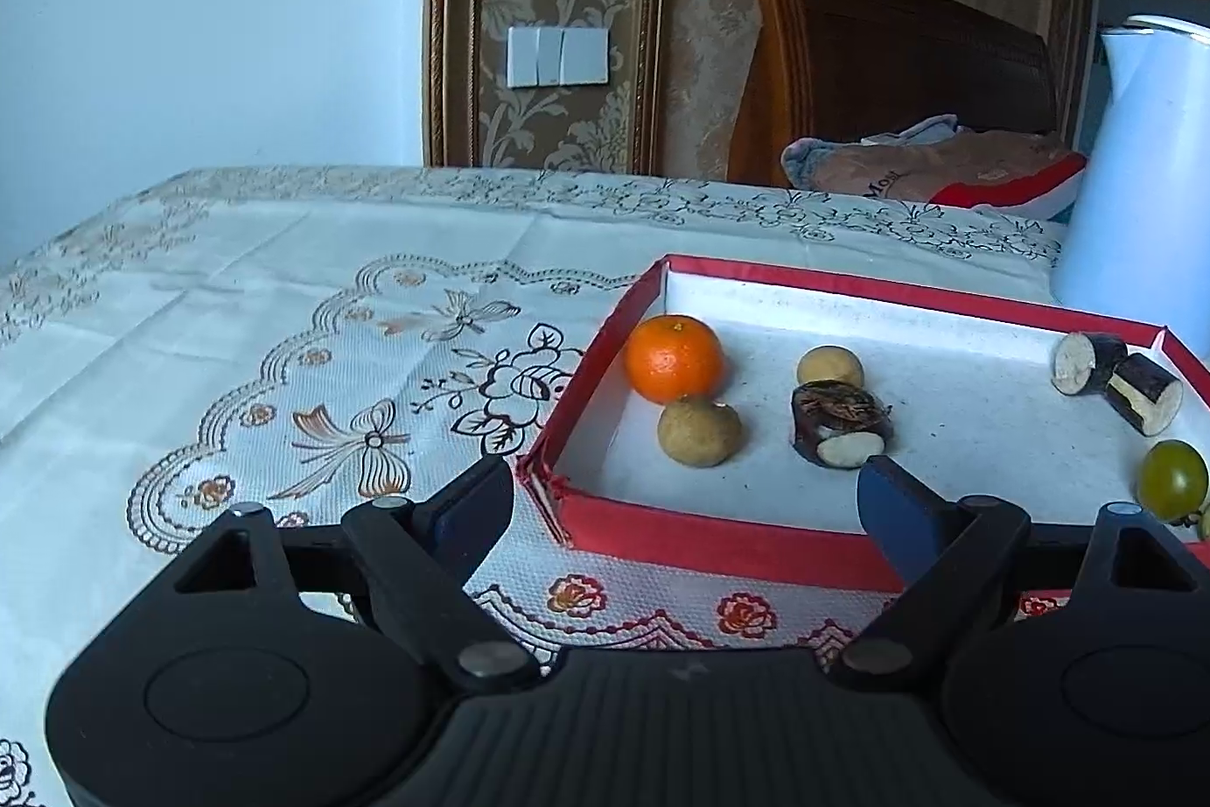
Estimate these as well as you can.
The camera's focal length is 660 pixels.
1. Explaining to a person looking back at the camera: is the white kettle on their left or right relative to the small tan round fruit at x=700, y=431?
Left
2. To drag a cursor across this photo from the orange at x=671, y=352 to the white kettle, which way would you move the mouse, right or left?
Right
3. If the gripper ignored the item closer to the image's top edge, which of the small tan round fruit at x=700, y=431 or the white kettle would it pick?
The small tan round fruit
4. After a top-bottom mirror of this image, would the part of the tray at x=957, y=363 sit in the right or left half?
Right
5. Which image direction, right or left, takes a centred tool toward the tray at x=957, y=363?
Right
